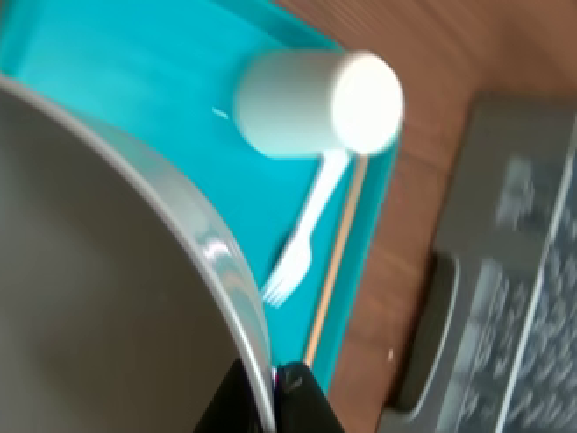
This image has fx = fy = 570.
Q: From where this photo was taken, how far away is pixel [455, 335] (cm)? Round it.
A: 51 cm.
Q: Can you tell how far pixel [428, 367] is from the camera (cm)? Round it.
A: 52 cm.
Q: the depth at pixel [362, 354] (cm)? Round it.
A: 50 cm.
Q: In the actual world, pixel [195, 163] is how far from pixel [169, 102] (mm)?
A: 42 mm.
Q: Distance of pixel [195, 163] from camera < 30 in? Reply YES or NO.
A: YES.
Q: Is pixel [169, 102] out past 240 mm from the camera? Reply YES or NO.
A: YES.
